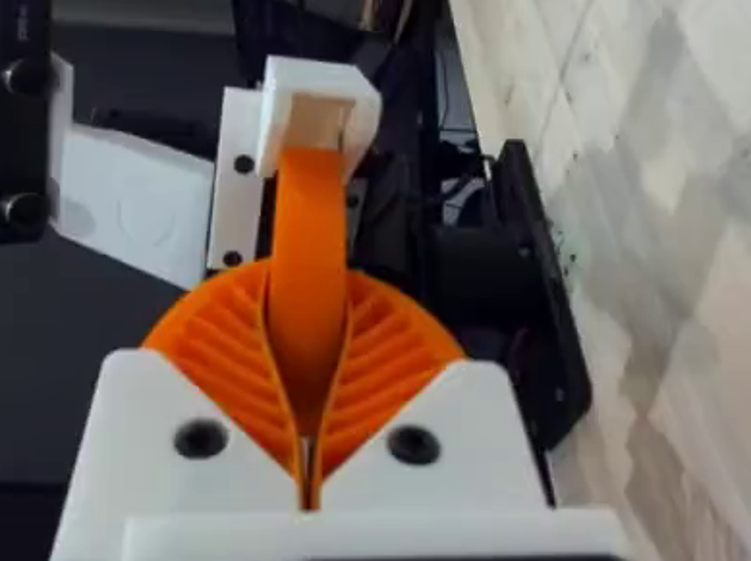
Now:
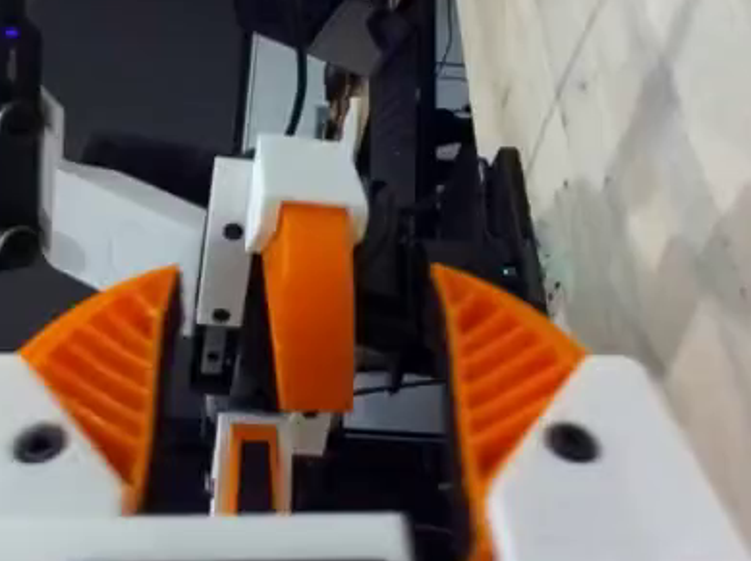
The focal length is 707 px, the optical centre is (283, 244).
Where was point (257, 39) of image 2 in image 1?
hidden
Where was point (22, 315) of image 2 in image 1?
[23, 385]
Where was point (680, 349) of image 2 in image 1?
[706, 286]
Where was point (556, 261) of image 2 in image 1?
[570, 234]
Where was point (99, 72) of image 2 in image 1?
hidden
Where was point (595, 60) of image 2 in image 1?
[597, 30]
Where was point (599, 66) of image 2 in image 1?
[601, 33]
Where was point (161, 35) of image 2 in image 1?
[166, 109]
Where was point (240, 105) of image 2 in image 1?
hidden
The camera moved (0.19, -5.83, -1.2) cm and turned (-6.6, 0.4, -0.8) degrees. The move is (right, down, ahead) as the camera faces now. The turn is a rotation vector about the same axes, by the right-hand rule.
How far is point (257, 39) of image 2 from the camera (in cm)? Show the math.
Match in image 1: hidden, so can't triangulate
Estimated depth ≈ 288.4 cm
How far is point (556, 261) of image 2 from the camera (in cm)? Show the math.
Match in image 1: (570, 234)
Lens distortion: small
Corrected for the turn = (570, 234) rotated by (6.6, -0.4, 0.8) degrees = (567, 156)
Parallax in y = 156 − 261 = -105 px
Pixels from centre = 156 − 244 = -88 px
Depth = (focal length × move down − pixels from centre × move ahead) / parallax = (707 × (-5.83) − (-88) × (-1.2)) / (-105) = (-4121.81 − 105.6) / (-105) = -4227.41 / (-105) = 40.3 cm
